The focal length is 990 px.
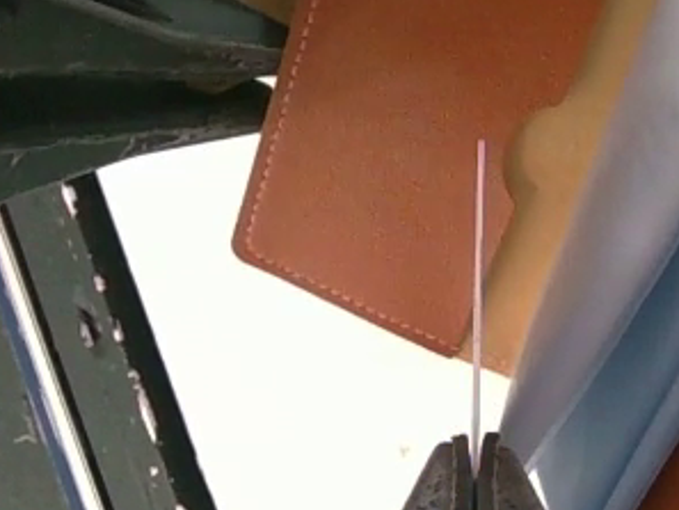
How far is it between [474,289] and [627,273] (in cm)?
5.1

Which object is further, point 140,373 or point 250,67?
point 140,373

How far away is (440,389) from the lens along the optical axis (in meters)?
0.243

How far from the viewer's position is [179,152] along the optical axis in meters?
0.305

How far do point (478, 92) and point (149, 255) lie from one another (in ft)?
0.517

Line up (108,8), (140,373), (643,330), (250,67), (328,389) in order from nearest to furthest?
1. (643,330)
2. (108,8)
3. (250,67)
4. (328,389)
5. (140,373)

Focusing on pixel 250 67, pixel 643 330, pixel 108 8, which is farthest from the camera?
pixel 250 67

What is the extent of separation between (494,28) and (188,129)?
0.219ft

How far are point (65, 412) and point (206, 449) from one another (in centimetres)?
7.7

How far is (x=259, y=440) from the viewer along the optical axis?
11.62 inches

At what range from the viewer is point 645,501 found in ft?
0.539

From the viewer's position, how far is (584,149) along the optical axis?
7.20 inches

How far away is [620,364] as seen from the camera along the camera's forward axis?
0.158m

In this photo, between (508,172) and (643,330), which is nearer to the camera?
(643,330)

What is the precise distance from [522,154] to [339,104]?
0.131 feet

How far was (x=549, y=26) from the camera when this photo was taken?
184 millimetres

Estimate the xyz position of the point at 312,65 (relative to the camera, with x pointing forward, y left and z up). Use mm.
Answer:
(208, 5, 38)

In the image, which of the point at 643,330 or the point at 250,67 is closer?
the point at 643,330

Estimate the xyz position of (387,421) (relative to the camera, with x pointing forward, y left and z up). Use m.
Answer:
(0.257, -0.013, -0.044)

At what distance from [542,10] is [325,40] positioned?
0.045m

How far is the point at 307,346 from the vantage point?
27.5 centimetres

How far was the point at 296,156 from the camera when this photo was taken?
215mm

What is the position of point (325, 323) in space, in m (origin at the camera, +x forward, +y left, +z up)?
(0.269, 0.003, -0.019)
